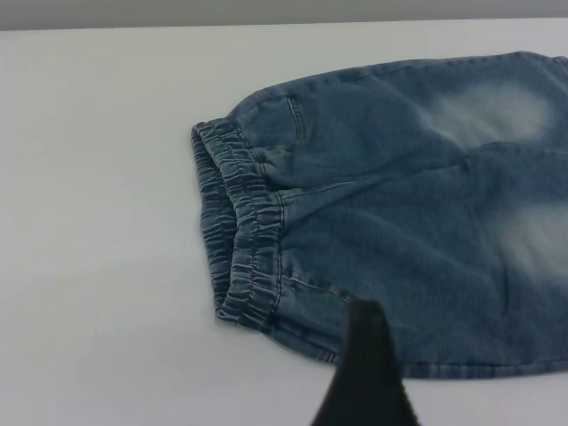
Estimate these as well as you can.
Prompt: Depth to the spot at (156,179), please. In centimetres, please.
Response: Approximately 55.0 centimetres

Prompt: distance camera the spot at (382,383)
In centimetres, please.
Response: Approximately 9.1 centimetres

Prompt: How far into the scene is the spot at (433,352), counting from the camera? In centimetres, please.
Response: Approximately 45.3 centimetres

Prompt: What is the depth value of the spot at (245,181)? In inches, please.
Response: Approximately 20.9 inches

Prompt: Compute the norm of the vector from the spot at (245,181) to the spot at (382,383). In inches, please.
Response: Approximately 17.6 inches

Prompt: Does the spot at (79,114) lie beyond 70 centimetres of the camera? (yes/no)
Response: No

